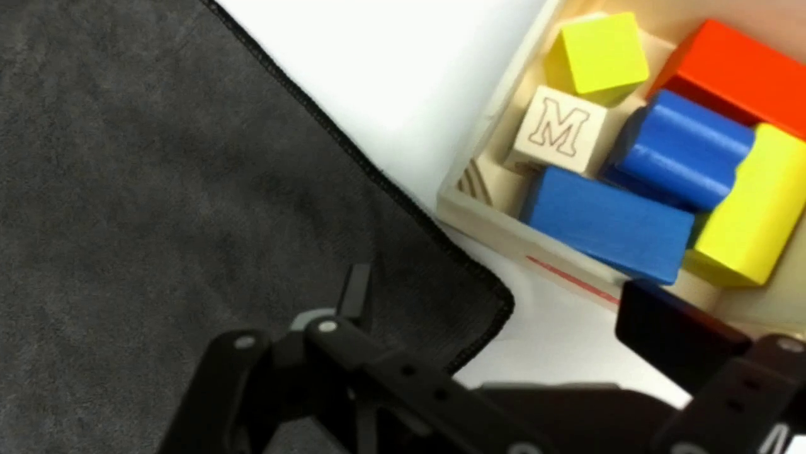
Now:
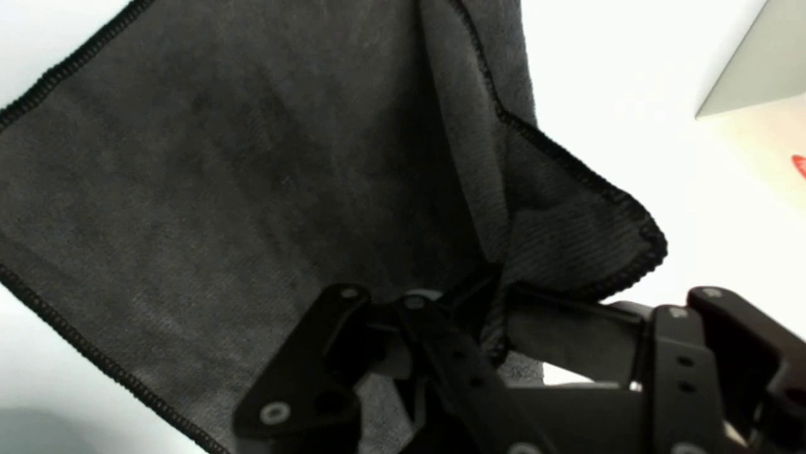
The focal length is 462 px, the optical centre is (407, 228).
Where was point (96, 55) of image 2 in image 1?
out of view
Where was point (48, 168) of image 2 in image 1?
out of view
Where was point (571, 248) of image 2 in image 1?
moved
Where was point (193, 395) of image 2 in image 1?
out of view
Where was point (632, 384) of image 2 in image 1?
on the gripper
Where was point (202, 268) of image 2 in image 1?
out of view
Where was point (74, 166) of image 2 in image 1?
out of view
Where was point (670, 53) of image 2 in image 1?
[398, 119]
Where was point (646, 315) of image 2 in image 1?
on the gripper
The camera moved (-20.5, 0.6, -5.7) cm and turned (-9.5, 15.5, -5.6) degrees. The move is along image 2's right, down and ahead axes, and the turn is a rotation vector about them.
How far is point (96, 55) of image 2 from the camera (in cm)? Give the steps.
Same point in image 1: out of view, so can't triangulate
Depth by eye ~ 19.5 cm
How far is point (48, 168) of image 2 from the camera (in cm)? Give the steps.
Same point in image 1: out of view, so can't triangulate
Depth by eye ~ 19.2 cm
